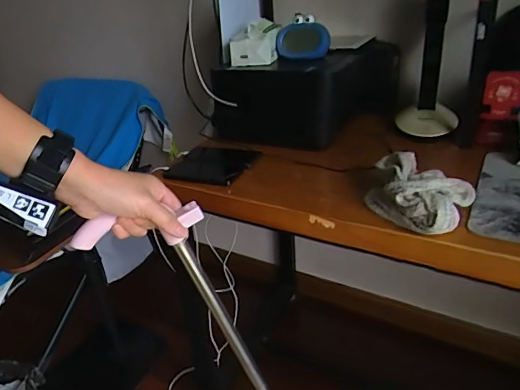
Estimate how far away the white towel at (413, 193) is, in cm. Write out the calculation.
Edge pixels: (380, 159), (469, 206)
True size ~ 15.4 cm
Size in pixels = sqrt((469 - 380)**2 + (206 - 159)**2) = 101 px
Focal length ~ 420 px
Distance from the camera = focal length * true size / size in pixels = 420 * 15.4 / 101 = 64.0 cm
